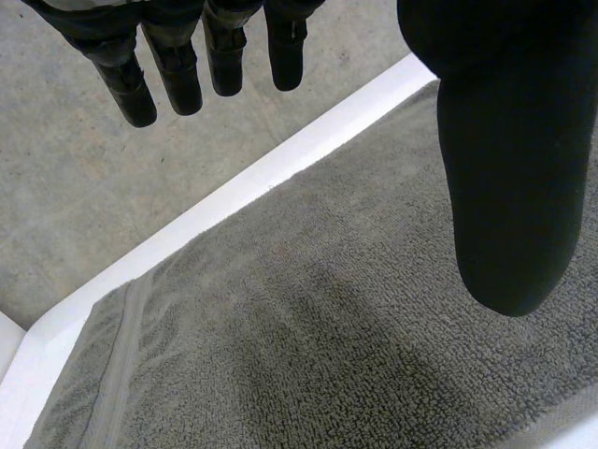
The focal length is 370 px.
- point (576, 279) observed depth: 17 centimetres
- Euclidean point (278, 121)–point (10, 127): 44 centimetres
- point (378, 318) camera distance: 21 centimetres
